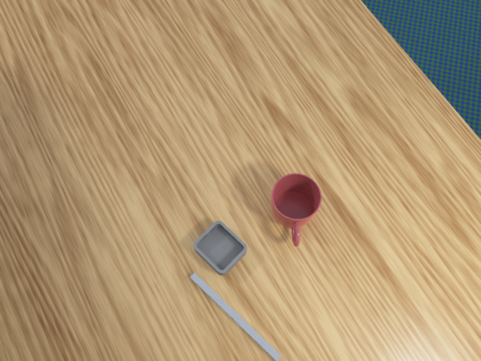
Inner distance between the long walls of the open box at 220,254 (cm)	5.9
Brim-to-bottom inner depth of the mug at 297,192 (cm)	7.1
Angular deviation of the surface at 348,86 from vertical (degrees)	90
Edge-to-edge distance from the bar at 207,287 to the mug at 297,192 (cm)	15.3
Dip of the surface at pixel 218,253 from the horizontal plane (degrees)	0
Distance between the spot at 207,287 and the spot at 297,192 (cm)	24.7
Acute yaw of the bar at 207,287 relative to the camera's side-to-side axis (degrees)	43
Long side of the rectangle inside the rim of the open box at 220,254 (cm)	6.7
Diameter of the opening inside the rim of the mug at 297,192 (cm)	8.3
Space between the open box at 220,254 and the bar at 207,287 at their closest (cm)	2.8
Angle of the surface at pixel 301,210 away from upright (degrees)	90
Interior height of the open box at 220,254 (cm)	1.8
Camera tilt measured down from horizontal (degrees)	68
